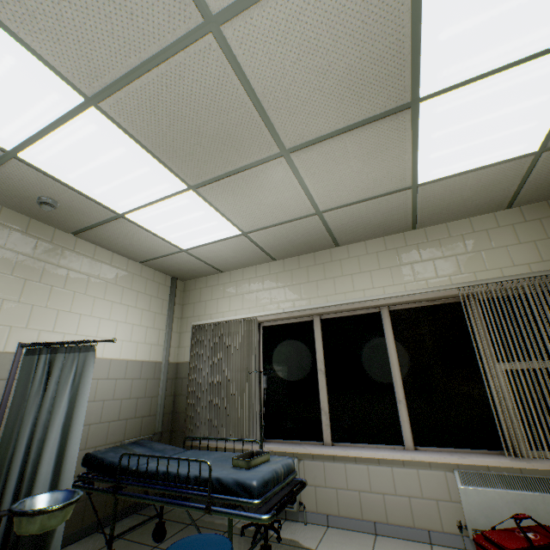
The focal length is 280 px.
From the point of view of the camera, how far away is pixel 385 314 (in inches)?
141

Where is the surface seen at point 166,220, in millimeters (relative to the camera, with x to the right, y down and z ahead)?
(-1269, -637, 3209)

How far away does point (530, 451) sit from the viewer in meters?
2.62

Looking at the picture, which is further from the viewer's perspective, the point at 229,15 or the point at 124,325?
the point at 124,325

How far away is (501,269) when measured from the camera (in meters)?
3.10

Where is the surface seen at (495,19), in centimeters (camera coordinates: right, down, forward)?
(120, -140, 150)

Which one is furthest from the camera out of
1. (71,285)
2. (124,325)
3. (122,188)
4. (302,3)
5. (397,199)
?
(124,325)

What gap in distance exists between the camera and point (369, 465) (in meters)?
3.04

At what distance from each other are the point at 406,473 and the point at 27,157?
463 cm

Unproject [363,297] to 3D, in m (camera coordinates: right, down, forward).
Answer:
(1.13, 0.29, 3.53)

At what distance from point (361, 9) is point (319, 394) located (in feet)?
12.2

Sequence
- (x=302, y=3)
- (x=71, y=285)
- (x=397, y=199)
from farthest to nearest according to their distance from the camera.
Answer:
(x=71, y=285) > (x=397, y=199) > (x=302, y=3)

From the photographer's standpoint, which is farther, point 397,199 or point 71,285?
point 71,285

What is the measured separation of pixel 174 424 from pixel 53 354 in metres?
2.39

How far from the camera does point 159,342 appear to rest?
436 cm

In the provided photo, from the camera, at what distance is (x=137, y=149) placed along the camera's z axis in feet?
7.36

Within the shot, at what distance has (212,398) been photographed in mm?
4008

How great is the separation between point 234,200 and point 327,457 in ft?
10.3

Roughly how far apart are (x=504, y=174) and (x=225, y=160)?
2.68 m

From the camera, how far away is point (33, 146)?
7.14 ft

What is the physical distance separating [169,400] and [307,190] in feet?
12.4

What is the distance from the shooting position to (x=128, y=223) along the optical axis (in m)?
3.25

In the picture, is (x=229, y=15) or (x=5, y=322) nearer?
(x=229, y=15)
